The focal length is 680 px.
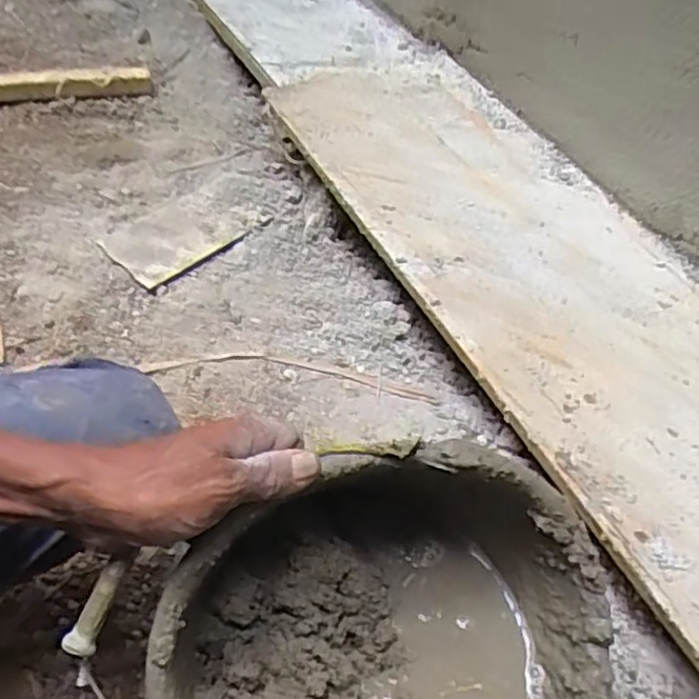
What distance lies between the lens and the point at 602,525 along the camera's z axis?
0.637 m

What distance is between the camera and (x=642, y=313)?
829 mm

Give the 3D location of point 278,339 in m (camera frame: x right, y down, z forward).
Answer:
(-0.092, -0.013, 0.879)

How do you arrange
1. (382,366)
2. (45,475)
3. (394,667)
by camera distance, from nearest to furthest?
1. (45,475)
2. (394,667)
3. (382,366)

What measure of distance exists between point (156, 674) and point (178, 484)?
0.115 m

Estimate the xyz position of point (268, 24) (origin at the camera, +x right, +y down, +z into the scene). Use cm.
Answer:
(-16.7, -67.4, 141.3)

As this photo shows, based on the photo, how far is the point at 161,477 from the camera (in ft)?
1.203

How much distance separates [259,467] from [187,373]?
0.465 metres

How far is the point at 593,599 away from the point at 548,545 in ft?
0.150

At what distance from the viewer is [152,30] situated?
1470 millimetres

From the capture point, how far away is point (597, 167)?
1.043 meters

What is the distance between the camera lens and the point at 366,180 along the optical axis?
98.2cm

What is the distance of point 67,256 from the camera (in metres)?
0.978

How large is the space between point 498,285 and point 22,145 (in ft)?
2.877

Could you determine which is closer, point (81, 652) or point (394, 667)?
point (81, 652)

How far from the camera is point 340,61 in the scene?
121.8 cm

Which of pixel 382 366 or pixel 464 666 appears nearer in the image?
pixel 464 666

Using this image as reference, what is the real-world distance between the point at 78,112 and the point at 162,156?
0.673ft

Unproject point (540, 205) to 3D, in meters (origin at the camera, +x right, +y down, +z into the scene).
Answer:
(0.264, -0.199, 0.943)

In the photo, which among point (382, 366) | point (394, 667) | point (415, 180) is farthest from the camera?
point (415, 180)

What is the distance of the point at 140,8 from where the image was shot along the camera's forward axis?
4.807ft

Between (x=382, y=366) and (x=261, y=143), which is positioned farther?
(x=261, y=143)

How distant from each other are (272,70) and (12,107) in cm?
47.8
